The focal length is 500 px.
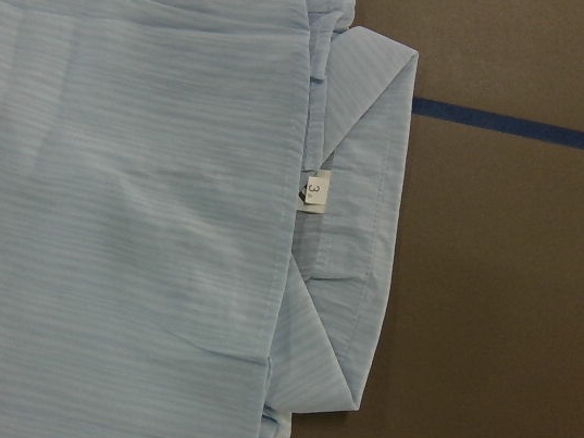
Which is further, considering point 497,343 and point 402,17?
point 402,17

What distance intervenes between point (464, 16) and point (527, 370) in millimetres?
200

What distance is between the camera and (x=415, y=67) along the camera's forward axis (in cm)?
28.6

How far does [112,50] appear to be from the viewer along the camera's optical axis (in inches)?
11.47

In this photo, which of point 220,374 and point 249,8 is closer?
point 220,374

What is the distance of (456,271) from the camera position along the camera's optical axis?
0.905 ft

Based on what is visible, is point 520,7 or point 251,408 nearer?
point 251,408

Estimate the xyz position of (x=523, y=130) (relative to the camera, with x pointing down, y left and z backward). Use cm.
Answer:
(-4.9, -12.9, -28.6)

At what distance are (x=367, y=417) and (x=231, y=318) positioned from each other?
0.089 metres

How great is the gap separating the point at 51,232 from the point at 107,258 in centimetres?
3.6

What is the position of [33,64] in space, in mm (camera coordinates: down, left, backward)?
(-91, 153, -293)

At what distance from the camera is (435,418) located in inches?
10.45

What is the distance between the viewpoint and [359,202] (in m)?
0.279

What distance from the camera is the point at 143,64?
290 mm

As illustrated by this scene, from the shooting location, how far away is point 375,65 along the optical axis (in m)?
0.285

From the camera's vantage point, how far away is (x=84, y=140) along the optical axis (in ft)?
0.941

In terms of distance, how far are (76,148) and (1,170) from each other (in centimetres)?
4.6

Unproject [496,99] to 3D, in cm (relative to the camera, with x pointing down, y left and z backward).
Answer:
(-6.7, -11.5, -28.9)

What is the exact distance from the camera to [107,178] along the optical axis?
0.284m

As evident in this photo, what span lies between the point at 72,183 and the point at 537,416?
0.929ft

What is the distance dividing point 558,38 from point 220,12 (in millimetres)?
196
